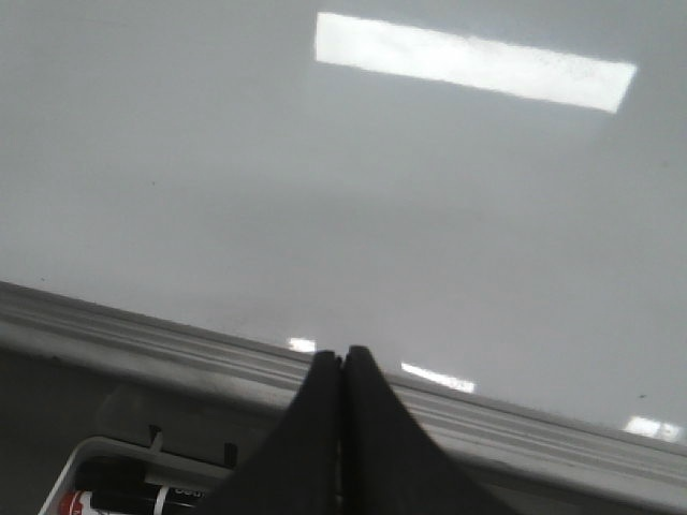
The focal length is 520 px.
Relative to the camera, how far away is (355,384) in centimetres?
9.6

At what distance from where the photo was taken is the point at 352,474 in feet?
0.304

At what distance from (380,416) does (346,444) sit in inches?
0.61

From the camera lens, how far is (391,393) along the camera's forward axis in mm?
92

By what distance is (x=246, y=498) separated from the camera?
6.4 cm

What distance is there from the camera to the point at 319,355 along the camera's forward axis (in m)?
0.108

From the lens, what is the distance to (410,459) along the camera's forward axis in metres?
0.074

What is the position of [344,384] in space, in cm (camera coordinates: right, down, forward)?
(-0.1, 2.6, 9.8)

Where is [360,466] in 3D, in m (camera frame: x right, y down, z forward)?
(0.002, 0.033, 0.080)

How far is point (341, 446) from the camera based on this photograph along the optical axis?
98 millimetres

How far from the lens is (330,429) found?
0.083 metres

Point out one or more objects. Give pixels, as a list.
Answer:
- pale tray (98, 462)
